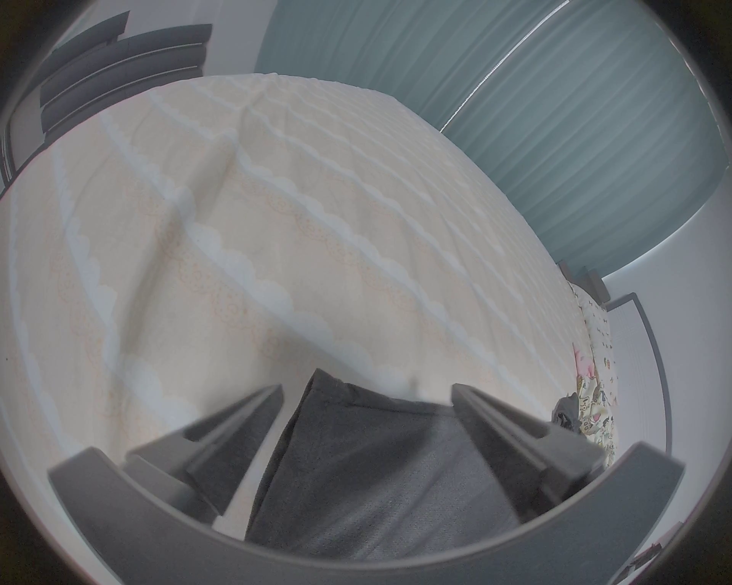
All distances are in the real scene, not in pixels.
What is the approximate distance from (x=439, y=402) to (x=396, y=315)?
0.073 meters

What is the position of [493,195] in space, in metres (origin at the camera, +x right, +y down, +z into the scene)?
(0.469, -0.353, 0.600)

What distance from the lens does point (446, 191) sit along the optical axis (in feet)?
1.066

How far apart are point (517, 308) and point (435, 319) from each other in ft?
0.697

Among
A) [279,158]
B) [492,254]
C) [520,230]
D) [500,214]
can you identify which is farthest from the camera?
[520,230]

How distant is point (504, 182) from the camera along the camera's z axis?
103.7 cm

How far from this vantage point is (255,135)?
15.8cm

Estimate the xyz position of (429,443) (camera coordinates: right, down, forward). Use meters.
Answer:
(0.038, 0.088, 0.096)

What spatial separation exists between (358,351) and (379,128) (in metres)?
0.444

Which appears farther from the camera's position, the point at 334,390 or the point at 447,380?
the point at 447,380

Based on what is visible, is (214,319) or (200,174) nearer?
(214,319)

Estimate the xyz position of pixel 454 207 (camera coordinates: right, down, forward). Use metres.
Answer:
(0.154, -0.146, 0.306)

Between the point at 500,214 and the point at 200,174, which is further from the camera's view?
the point at 500,214

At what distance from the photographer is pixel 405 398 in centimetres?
11.9

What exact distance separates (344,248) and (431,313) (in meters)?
0.090

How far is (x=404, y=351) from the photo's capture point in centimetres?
13.5

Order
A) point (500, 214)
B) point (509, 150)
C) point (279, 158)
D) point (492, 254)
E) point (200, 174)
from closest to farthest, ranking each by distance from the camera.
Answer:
point (200, 174)
point (279, 158)
point (492, 254)
point (500, 214)
point (509, 150)

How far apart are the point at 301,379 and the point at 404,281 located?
0.110 metres

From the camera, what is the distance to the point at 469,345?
0.173 meters

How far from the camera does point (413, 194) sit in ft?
0.817

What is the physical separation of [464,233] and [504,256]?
0.468 ft

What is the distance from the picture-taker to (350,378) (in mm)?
109

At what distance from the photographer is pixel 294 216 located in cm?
13.9
